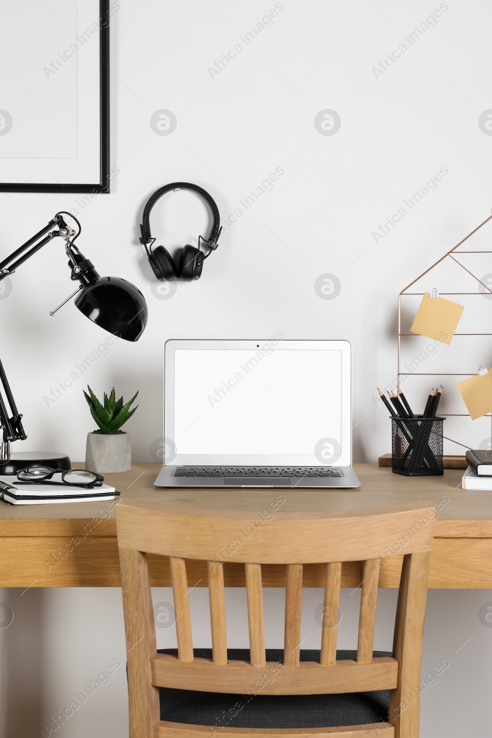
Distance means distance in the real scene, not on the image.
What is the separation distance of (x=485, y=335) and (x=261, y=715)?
104 cm

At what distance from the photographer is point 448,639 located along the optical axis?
1448mm

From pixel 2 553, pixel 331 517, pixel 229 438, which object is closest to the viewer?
pixel 331 517

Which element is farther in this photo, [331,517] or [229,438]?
[229,438]

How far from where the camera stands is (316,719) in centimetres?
81

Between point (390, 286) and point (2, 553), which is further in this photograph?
point (390, 286)

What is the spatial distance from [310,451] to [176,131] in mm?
875

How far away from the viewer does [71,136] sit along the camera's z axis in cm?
145

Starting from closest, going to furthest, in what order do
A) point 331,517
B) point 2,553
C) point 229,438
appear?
point 331,517
point 2,553
point 229,438

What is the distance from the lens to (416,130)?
1.45 m

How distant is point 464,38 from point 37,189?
45.2 inches

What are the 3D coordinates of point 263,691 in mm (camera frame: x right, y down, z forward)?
(21, 394, 696)

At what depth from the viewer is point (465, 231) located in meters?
1.45

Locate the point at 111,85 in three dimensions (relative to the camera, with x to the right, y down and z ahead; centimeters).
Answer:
(-34, -72, 145)

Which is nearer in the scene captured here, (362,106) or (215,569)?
(215,569)

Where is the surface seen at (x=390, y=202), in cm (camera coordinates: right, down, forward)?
(37, -42, 145)

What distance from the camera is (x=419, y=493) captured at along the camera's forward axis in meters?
1.08

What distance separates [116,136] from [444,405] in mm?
1086

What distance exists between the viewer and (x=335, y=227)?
146 cm

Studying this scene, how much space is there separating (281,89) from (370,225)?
0.41 metres

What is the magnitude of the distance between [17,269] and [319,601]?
117 cm

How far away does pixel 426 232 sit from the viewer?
145 centimetres

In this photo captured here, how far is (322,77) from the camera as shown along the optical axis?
4.75 ft
